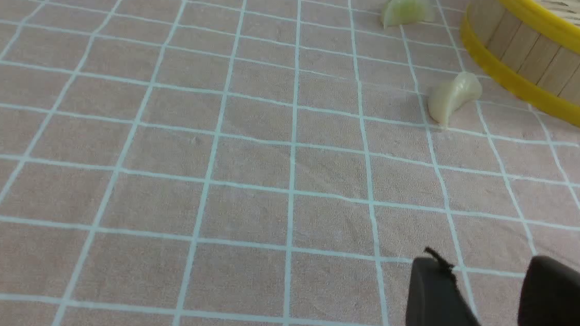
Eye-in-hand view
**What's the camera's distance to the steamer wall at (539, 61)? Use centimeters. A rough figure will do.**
~35 centimeters.

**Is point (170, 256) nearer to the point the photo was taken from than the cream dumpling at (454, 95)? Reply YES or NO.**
YES.

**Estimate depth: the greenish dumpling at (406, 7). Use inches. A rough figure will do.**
~17 inches.

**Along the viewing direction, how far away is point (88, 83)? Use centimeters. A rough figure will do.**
~30 centimeters.

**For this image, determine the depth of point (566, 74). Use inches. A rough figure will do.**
~13 inches.

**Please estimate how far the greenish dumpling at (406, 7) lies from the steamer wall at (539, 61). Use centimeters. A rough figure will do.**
~13 centimeters.

